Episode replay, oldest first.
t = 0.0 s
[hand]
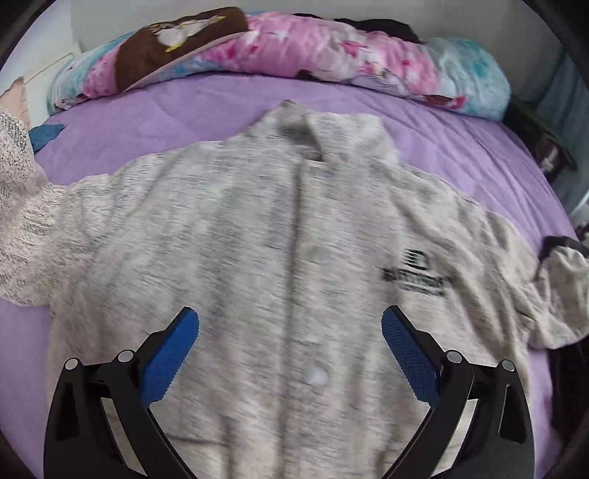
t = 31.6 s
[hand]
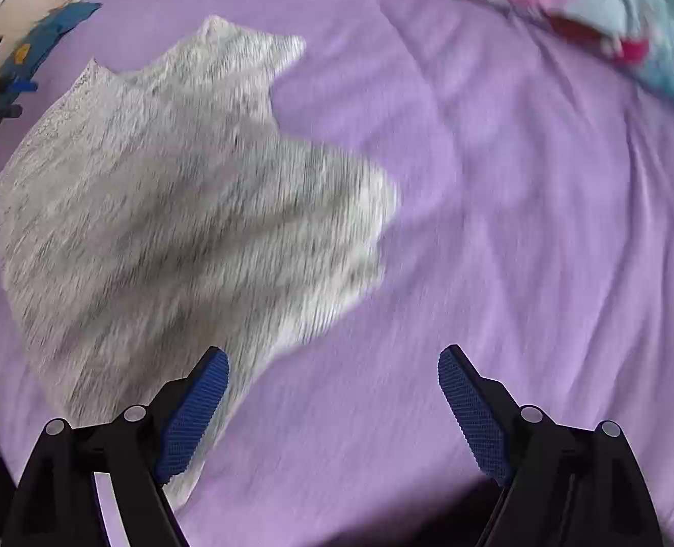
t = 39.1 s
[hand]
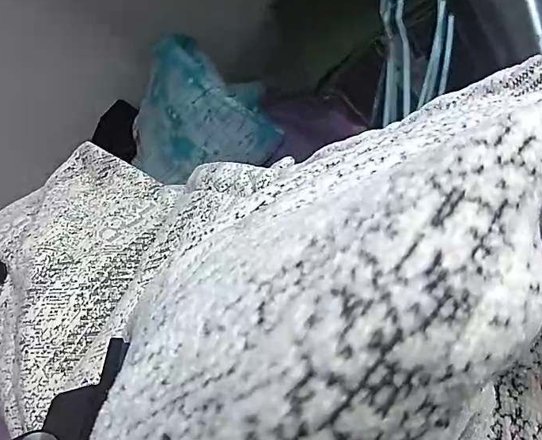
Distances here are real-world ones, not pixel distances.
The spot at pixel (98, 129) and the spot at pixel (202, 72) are 0.478 meters apart.
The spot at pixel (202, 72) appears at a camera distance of 1.045 meters.
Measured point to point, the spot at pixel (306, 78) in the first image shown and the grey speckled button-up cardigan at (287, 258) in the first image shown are 0.533 meters apart.
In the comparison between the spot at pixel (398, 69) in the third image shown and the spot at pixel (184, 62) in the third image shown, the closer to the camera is the spot at pixel (398, 69) in the third image shown.
